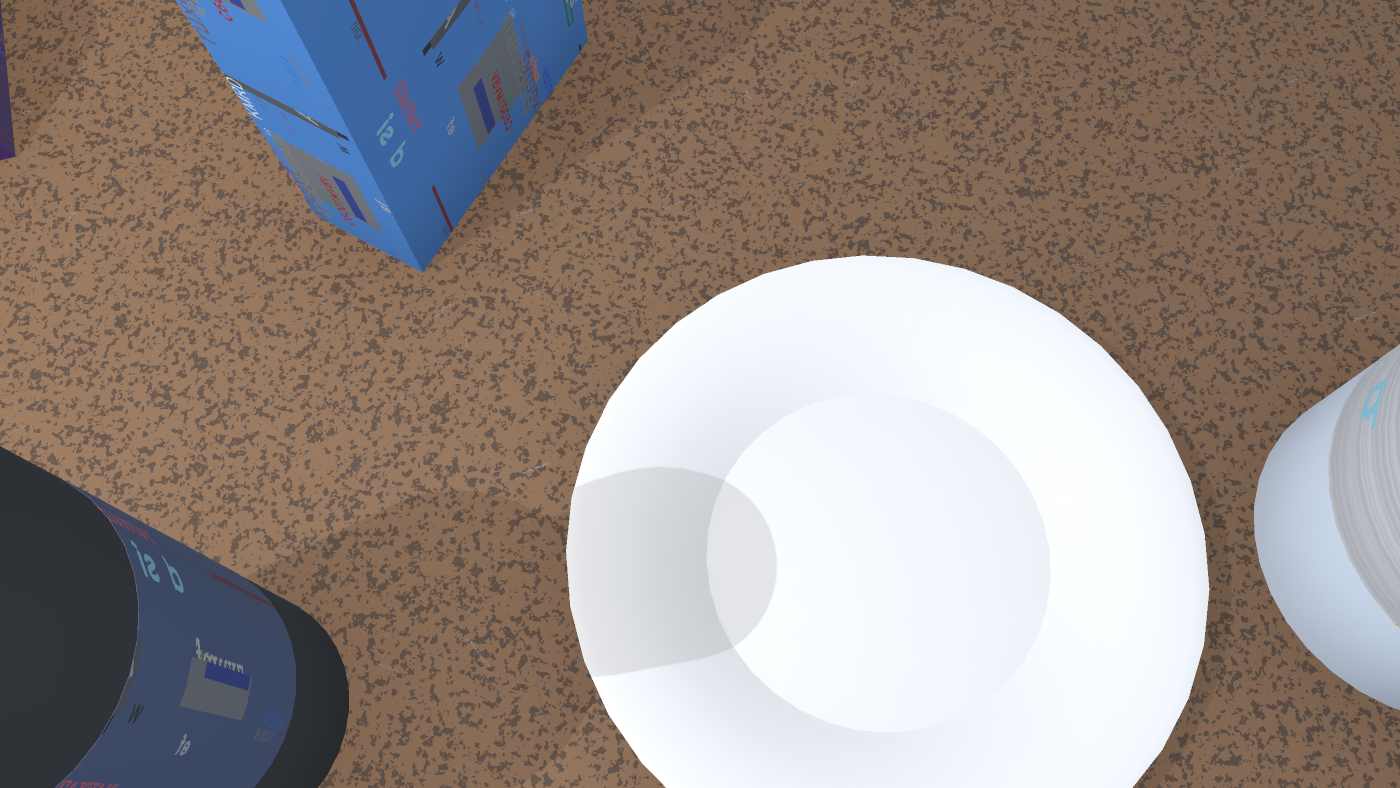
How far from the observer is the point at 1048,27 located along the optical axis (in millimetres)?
361

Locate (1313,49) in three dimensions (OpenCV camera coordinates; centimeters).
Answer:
(18.4, -10.3, 35.7)

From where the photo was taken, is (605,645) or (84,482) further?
(84,482)

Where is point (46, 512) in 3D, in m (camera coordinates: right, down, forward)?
(-0.092, 0.017, 0.169)

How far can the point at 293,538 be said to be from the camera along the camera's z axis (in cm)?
30.9

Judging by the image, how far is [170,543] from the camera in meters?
0.220

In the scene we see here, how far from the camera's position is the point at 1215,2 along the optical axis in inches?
14.30

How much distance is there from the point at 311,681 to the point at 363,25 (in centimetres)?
14.4

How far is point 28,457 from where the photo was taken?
1.042 feet

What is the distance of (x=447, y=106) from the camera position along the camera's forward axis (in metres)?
0.302

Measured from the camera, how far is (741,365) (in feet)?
1.023

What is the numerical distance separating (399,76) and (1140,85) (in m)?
0.215

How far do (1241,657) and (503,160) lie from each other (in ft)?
0.784

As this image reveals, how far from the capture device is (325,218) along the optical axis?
338 mm

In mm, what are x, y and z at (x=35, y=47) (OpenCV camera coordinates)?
(-202, -105, 363)

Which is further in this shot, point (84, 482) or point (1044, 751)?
point (84, 482)

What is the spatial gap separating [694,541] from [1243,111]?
0.677ft

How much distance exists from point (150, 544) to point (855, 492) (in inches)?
6.66

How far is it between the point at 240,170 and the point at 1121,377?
252 mm

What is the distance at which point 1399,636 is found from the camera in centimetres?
26.1
